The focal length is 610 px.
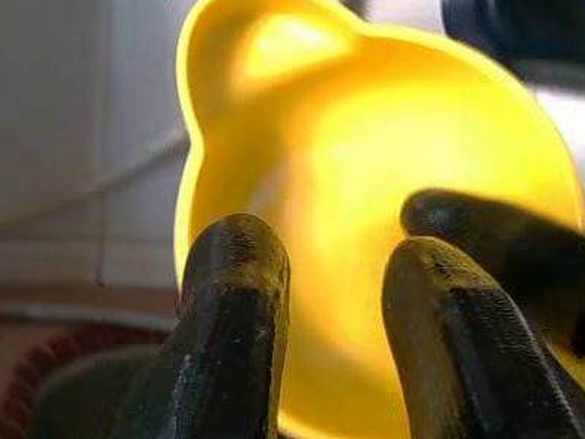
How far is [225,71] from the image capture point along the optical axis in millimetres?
184

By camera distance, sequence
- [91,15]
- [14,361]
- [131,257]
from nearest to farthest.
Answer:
[14,361] → [91,15] → [131,257]

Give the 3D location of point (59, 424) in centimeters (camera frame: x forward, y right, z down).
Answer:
(36.1, -14.1, 12.5)

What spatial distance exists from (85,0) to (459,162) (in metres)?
0.345

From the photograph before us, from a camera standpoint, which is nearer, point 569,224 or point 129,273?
point 569,224

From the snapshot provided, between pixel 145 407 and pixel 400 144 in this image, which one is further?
pixel 400 144

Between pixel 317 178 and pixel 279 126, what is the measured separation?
22mm

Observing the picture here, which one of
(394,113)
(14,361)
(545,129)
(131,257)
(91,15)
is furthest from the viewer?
(131,257)

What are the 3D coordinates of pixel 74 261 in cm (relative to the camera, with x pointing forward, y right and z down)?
(47.2, -17.3, 3.3)

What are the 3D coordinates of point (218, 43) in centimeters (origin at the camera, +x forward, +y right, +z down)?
(18.1, -2.2, -5.3)

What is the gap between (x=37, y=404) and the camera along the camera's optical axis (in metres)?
0.339

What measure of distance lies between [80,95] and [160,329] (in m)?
0.183

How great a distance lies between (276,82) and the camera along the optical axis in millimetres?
188

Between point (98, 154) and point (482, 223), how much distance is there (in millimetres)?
352

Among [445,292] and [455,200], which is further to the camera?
[455,200]

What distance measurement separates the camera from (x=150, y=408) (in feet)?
0.195

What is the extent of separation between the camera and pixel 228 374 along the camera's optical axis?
6.1 cm

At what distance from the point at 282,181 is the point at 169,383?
0.142 metres

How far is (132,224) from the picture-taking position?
18.87 inches

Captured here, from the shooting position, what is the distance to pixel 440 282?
0.080 meters

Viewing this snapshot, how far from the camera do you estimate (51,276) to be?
46.9 centimetres

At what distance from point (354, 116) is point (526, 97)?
5.3 centimetres

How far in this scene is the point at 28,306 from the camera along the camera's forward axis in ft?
1.355
